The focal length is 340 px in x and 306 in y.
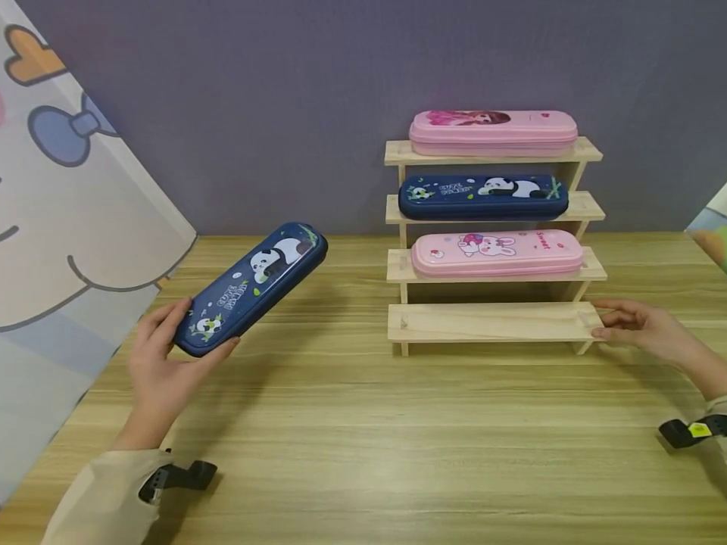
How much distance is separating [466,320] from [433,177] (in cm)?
22.3

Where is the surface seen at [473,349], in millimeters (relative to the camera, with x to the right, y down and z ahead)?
(162, 125, 486)

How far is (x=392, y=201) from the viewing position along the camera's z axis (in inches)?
19.07

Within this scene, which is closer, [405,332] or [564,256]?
[564,256]

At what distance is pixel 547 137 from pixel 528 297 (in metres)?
0.255

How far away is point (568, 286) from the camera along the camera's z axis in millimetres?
481

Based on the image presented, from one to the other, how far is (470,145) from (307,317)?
37.5 cm

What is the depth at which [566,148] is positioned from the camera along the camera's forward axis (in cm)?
42.3

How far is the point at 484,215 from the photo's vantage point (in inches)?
16.36

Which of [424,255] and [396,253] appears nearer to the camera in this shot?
[424,255]

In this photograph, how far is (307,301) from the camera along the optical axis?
1.946 ft

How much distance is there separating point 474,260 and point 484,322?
4.16 inches

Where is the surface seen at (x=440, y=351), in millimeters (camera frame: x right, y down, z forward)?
(114, 129, 493)

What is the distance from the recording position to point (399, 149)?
1.597 ft

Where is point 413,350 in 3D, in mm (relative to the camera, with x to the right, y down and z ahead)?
(75, 129, 502)

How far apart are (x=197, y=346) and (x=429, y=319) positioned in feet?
0.927

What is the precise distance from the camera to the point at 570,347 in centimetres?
46.3

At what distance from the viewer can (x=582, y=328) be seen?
0.429 m

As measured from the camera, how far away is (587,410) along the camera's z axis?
0.403 meters

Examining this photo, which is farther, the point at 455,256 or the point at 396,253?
the point at 396,253

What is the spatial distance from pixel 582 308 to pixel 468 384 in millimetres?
203
